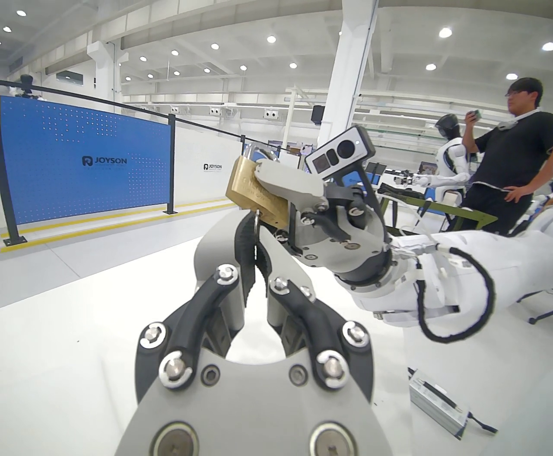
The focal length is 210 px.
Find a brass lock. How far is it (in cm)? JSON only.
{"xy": [244, 190], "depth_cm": 12.2}
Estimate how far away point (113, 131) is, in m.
1.835
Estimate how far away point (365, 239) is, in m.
0.159
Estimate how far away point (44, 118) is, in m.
1.374
